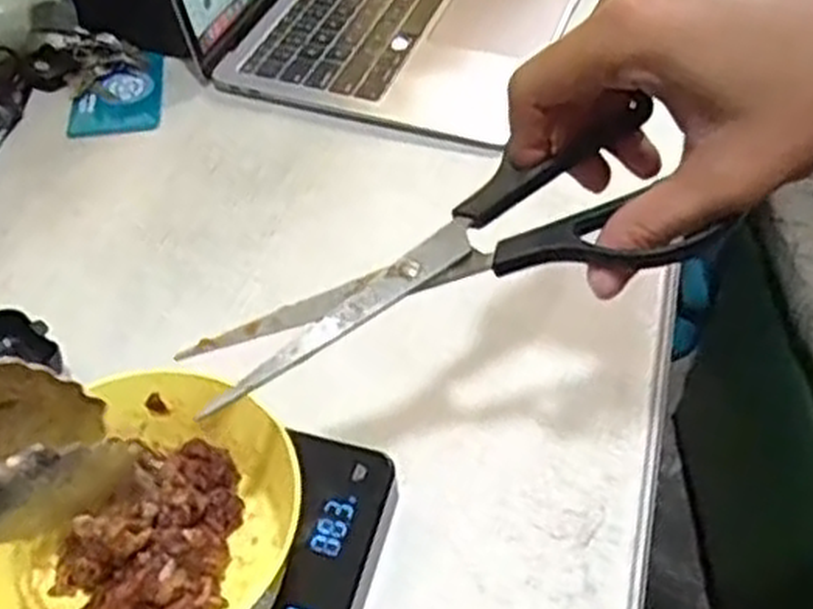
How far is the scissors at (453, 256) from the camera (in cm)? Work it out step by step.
Edges: (179, 354), (636, 129)
True size across the line of sight ≈ 17.5 cm
Size in the image = sqrt((636 - 179)^2 + (354 - 129)^2) = 509 px
Focal length ≈ 920 px
Depth = focal length * true size / size in the image = 920 * 17.5 / 509 = 31.6 cm
